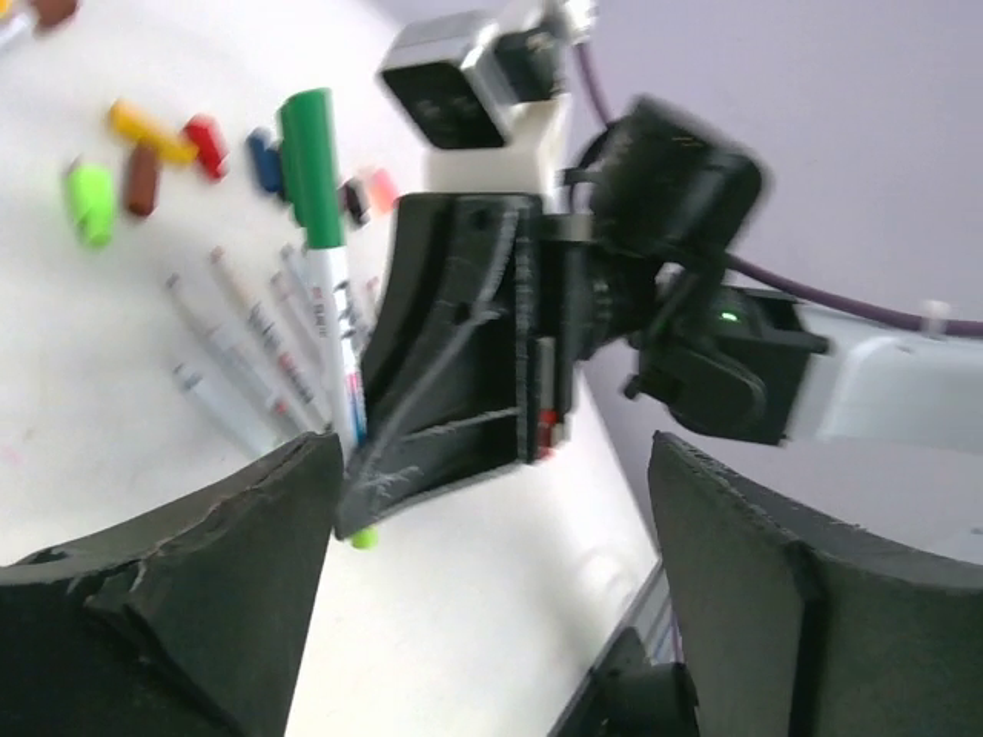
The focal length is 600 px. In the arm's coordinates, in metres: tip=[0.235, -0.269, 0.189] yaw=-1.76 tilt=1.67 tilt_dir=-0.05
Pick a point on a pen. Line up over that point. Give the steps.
Pen: pixel (251, 307)
Where the gripper would land: (122, 626)
Offset right in the picture ≈ -0.019 m, ignoring height (the point only appears right of the landing spot because of the viewpoint)
Offset up in the picture ≈ 0.165 m
Picture right, in the arm's axes = (cos(yaw), sin(yaw)) = (cos(-1.76), sin(-1.76)) = (-0.188, -0.982)
Picture up, in the arm's axes = (-sin(yaw), cos(yaw)) = (0.982, -0.188)
Move = offset right * picture right + offset up * picture up = -0.019 * (-0.188, -0.982) + 0.165 * (0.982, -0.188) = (0.166, -0.012) m
New position = tip + move = (0.235, -0.269) + (0.166, -0.012) = (0.401, -0.281) m
Distance to move = sqrt(0.166^2 + (-0.012)^2) = 0.166 m
Lined up to begin with (within 0.02 m)? 0.166 >= 0.02, so no
